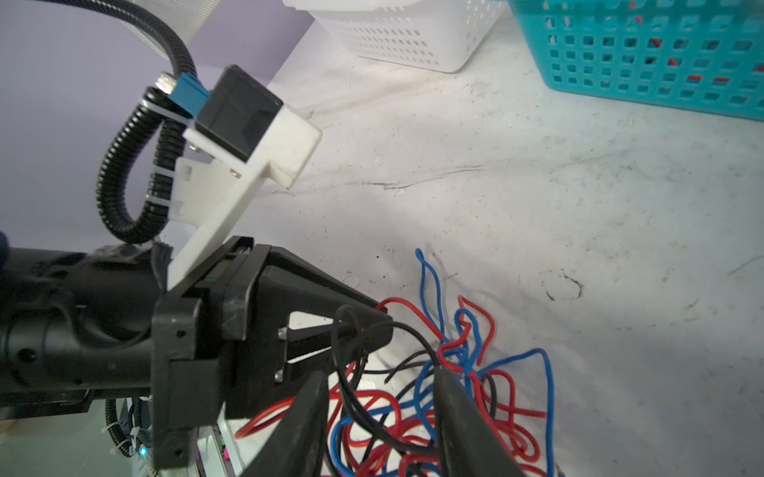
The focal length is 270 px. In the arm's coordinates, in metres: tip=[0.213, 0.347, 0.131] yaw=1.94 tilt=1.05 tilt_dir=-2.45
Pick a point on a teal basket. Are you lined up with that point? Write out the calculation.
Teal basket: at (675, 53)
Going straight down, the gripper lands at: (454, 384)
Error right in the picture ≈ 0.154 m
Error up in the picture ≈ 0.145 m
Picture right, in the arm's axes = (cos(yaw), sin(yaw)) = (cos(1.94), sin(1.94)) = (-0.361, 0.933)
Picture up, in the arm's axes = (-sin(yaw), cos(yaw)) = (-0.933, -0.361)
Move = error right * picture right + error up * picture up = 0.154 * (-0.361, 0.933) + 0.145 * (-0.933, -0.361) = (-0.191, 0.091) m
New position = tip + move = (0.213, 0.347) + (-0.191, 0.091) = (0.022, 0.438) m
Length of the move = sqrt((-0.191)^2 + 0.091^2) = 0.212 m
Lined up (within 0.02 m)? 0.212 >= 0.02, so no
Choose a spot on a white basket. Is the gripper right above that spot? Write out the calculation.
White basket: at (425, 33)
Going straight down, the gripper lands at: (454, 384)
Error right in the picture ≈ 0.030 m (measured parallel to the ground, though from here the point appears left of the landing spot)
Error up in the picture ≈ 0.257 m
Picture right, in the arm's axes = (cos(yaw), sin(yaw)) = (cos(1.94), sin(1.94)) = (-0.361, 0.933)
Picture up, in the arm's axes = (-sin(yaw), cos(yaw)) = (-0.933, -0.361)
Move = error right * picture right + error up * picture up = 0.030 * (-0.361, 0.933) + 0.257 * (-0.933, -0.361) = (-0.251, -0.065) m
New position = tip + move = (0.213, 0.347) + (-0.251, -0.065) = (-0.038, 0.282) m
Length of the move = sqrt((-0.251)^2 + (-0.065)^2) = 0.259 m
Lined up (within 0.02 m)? 0.259 >= 0.02, so no
